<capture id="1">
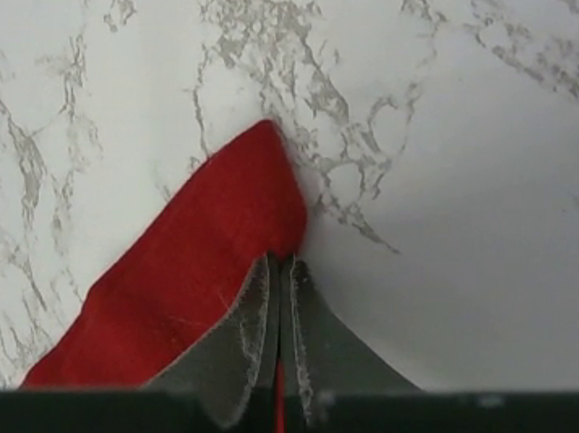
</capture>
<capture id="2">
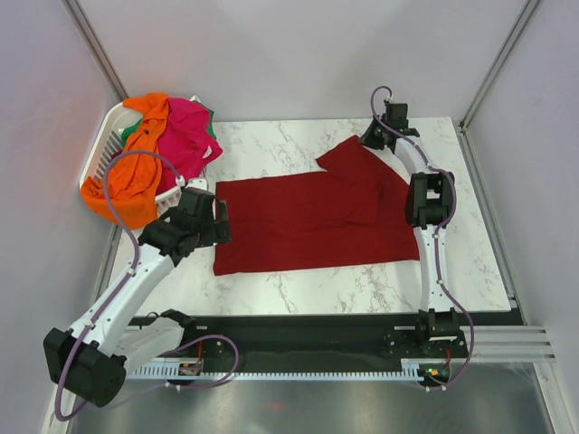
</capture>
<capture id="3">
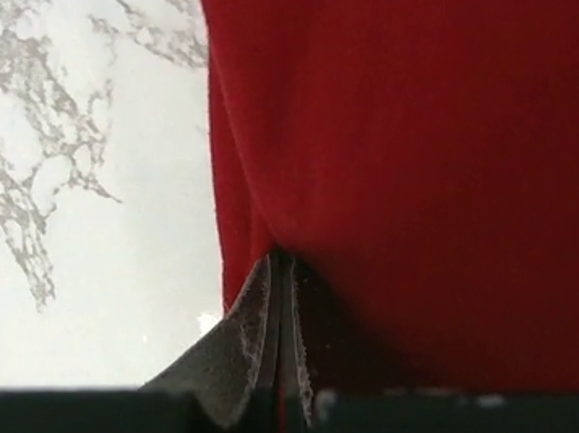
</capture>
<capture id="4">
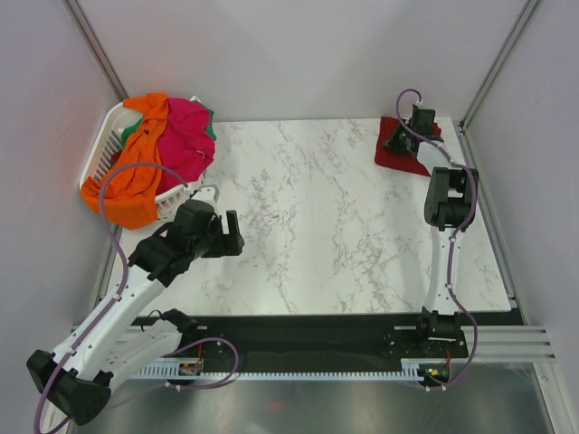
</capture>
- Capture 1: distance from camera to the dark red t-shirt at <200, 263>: 16cm
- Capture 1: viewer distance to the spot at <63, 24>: 19cm
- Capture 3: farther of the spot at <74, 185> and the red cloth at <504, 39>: the spot at <74, 185>
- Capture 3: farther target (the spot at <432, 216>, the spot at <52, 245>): the spot at <52, 245>
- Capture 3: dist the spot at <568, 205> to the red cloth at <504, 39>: 3cm
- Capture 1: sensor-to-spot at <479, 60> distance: 12cm
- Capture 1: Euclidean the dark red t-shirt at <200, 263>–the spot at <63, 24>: 9cm
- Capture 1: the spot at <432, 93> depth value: 13cm
